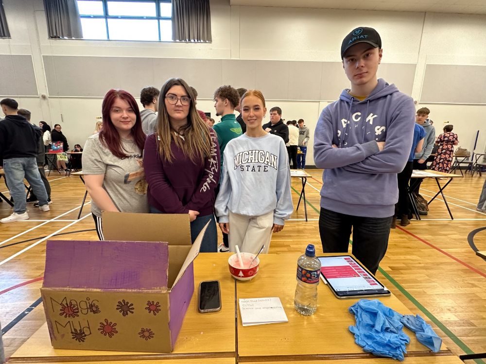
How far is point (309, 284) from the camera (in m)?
0.827
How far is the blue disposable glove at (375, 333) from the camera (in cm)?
72.2
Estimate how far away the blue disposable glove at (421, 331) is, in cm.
71.9
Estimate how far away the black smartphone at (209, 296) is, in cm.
87.2
